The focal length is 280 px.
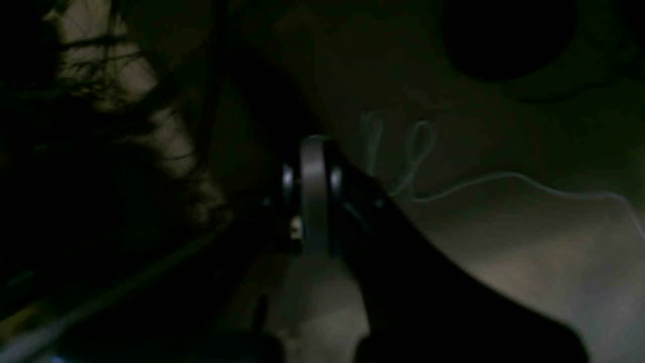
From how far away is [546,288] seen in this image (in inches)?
5.95

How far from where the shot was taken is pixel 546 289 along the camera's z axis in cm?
15.1
